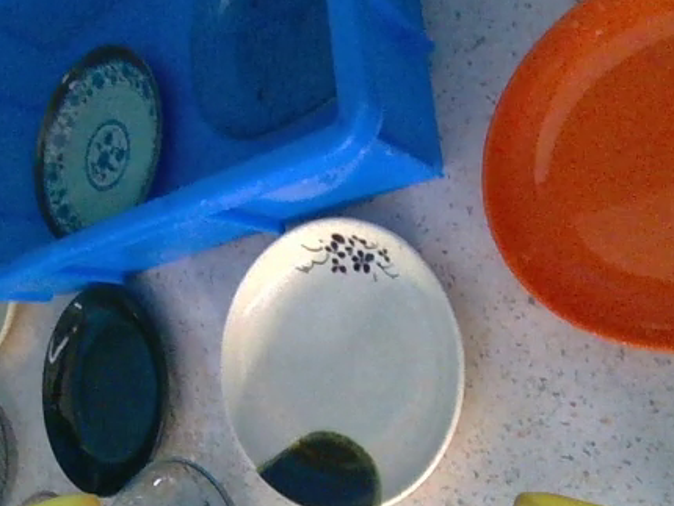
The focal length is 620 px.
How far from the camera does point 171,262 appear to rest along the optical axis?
1.375 ft

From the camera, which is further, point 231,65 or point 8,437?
point 8,437

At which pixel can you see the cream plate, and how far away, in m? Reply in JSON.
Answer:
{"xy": [342, 362], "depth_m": 0.329}

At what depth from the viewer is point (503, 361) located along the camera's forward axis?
28.0 centimetres

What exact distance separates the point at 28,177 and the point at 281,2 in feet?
0.84

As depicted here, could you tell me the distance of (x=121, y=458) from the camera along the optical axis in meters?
0.41

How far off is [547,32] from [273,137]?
0.533ft

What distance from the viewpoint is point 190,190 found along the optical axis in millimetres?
269

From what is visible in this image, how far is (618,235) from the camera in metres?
0.26

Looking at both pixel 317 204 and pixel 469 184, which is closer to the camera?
pixel 469 184

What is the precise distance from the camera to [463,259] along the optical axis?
29.9 centimetres

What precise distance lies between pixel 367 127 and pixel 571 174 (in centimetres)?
10.1

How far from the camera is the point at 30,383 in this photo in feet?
1.67

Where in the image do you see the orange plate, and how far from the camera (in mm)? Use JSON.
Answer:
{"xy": [648, 168], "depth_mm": 255}

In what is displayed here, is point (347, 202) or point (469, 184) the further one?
point (347, 202)

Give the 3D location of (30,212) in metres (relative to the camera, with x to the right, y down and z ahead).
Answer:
(-0.244, -0.033, 0.476)

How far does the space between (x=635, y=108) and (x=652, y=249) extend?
5.8cm

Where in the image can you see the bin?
(187, 226)

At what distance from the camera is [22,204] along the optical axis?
474mm

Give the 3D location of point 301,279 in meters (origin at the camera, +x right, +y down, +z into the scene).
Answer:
(-0.020, 0.015, 0.348)
